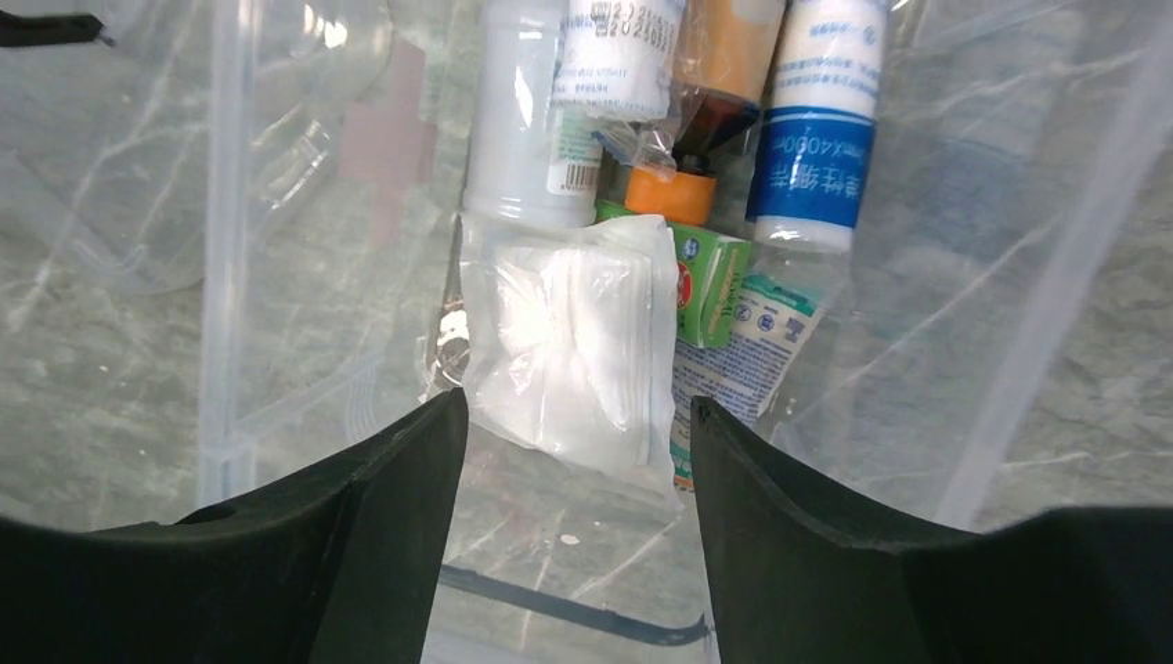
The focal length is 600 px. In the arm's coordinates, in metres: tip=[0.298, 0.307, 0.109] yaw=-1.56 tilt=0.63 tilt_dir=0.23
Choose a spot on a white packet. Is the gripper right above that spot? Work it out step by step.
White packet: pixel (567, 289)
Spot straight below the gripper: (599, 358)
Offset right in the image: about -0.012 m
Offset up in the image: about 0.020 m
Image right, in the arm's axes = (cos(yaw), sin(yaw)) = (cos(-1.56), sin(-1.56)) = (0.011, -1.000)
Image up, in the arm's axes = (-sin(yaw), cos(yaw)) = (1.000, 0.011)
Move = offset right * image right + offset up * image up = -0.012 * (0.011, -1.000) + 0.020 * (1.000, 0.011) = (0.020, 0.012) m
Goal = tip + move = (0.298, 0.307) + (0.020, 0.012) = (0.318, 0.319) m
Distance to move = sqrt(0.020^2 + 0.012^2) = 0.023 m
Lined up (within 0.02 m)? 0.023 >= 0.02, so no
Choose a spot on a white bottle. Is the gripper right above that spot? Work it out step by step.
White bottle: pixel (536, 152)
Spot straight below the gripper: (599, 358)
Offset right in the image: about -0.021 m
Offset up in the image: about 0.061 m
Image right, in the arm's axes = (cos(yaw), sin(yaw)) = (cos(-1.56), sin(-1.56)) = (0.011, -1.000)
Image up, in the arm's axes = (-sin(yaw), cos(yaw)) = (1.000, 0.011)
Move = offset right * image right + offset up * image up = -0.021 * (0.011, -1.000) + 0.061 * (1.000, 0.011) = (0.061, 0.022) m
Goal = tip + move = (0.298, 0.307) + (0.061, 0.022) = (0.359, 0.329) m
Distance to move = sqrt(0.061^2 + 0.022^2) = 0.065 m
Lined up (within 0.02 m)? 0.065 >= 0.02, so no
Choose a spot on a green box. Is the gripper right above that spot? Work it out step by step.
Green box: pixel (710, 252)
Spot straight below the gripper: (599, 358)
Offset right in the image: about 0.032 m
Offset up in the image: about 0.033 m
Image right, in the arm's axes = (cos(yaw), sin(yaw)) = (cos(-1.56), sin(-1.56)) = (0.011, -1.000)
Image up, in the arm's axes = (-sin(yaw), cos(yaw)) = (1.000, 0.011)
Move = offset right * image right + offset up * image up = 0.032 * (0.011, -1.000) + 0.033 * (1.000, 0.011) = (0.033, -0.032) m
Goal = tip + move = (0.298, 0.307) + (0.033, -0.032) = (0.331, 0.275) m
Distance to move = sqrt(0.033^2 + (-0.032)^2) = 0.046 m
Lined up (within 0.02 m)? 0.046 >= 0.02, so no
